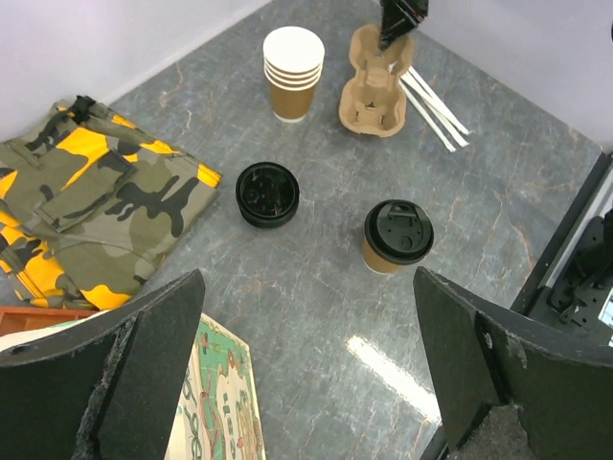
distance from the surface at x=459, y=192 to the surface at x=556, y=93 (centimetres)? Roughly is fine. Approximately 31 cm.
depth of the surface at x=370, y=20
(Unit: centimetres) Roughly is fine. Roughly 78 cm.
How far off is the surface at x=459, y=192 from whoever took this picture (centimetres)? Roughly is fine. Somewhere near 63 cm.
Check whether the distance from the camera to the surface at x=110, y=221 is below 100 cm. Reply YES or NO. YES.
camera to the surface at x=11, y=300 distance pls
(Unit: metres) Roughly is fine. Somewhere near 0.48 m.
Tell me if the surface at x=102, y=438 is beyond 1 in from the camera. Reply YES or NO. YES.
